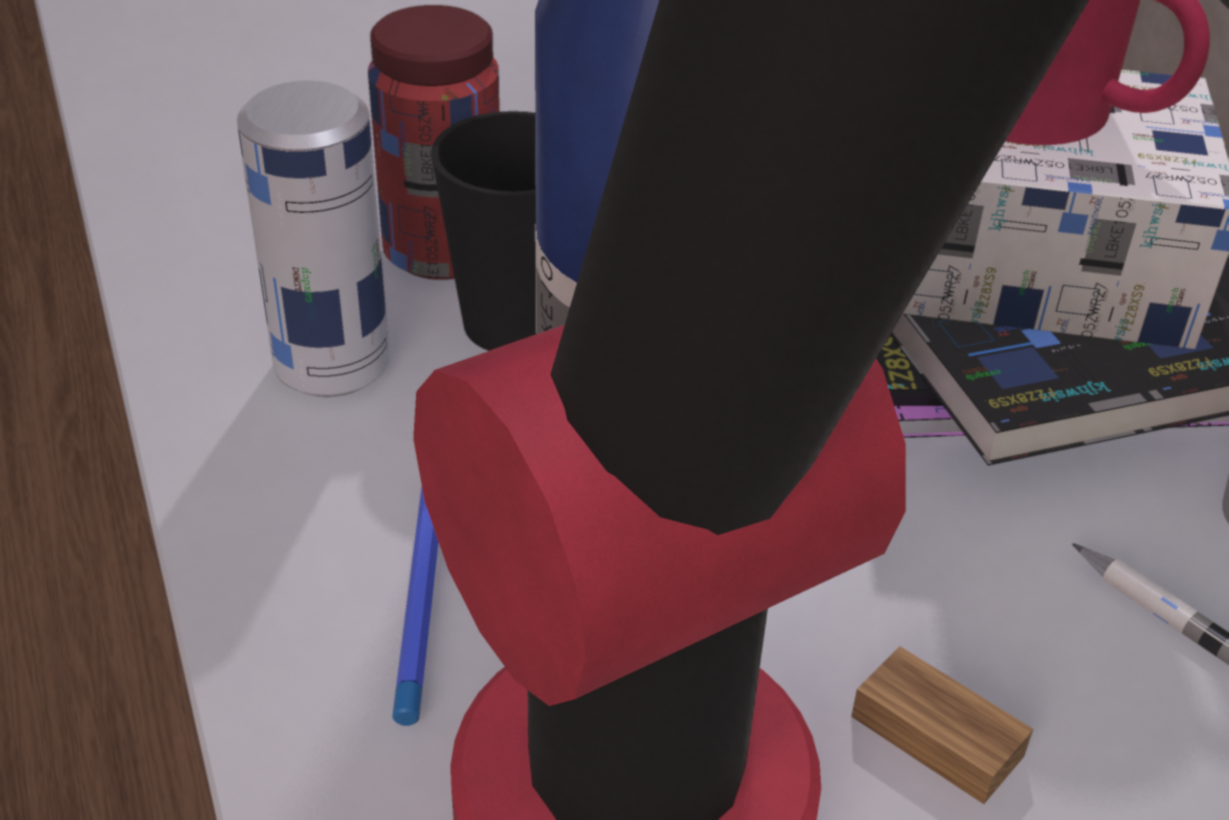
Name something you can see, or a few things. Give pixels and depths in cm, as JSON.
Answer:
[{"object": "can", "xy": [316, 234], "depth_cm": 62.0}, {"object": "block", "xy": [941, 724], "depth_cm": 52.9}]

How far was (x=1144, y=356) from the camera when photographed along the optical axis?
656mm

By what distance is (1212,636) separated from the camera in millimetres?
573

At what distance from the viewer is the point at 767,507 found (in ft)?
1.206

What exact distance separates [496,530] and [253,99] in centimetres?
30.3

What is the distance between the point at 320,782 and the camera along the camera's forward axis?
521 mm

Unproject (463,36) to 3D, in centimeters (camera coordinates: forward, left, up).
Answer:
(68.7, 6.9, 17.0)

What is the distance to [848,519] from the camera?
1.283 feet

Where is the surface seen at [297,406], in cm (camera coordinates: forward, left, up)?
(67.4, 14.2, 0.2)

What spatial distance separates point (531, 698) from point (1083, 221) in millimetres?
328

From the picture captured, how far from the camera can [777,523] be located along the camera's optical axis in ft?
1.238

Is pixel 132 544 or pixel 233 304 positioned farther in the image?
pixel 132 544

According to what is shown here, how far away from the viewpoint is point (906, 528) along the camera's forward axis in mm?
626

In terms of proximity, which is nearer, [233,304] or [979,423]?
[979,423]

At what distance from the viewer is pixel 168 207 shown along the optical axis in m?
0.795

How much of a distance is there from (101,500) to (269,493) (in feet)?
3.703

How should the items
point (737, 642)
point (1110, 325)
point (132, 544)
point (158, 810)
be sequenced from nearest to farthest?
point (737, 642) → point (1110, 325) → point (158, 810) → point (132, 544)

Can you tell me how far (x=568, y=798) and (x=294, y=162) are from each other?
11.03 inches
